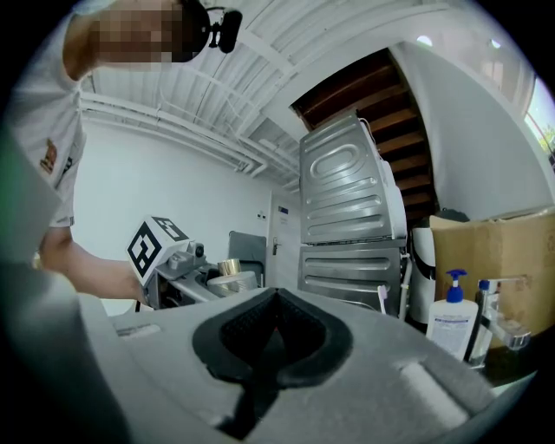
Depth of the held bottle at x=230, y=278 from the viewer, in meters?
0.151m
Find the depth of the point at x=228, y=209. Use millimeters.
2011mm
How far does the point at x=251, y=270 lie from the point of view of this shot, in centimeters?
188.2cm
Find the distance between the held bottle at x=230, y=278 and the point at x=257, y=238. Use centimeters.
199.3cm
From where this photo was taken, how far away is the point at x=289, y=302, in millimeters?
86mm
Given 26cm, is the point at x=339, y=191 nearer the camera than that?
no
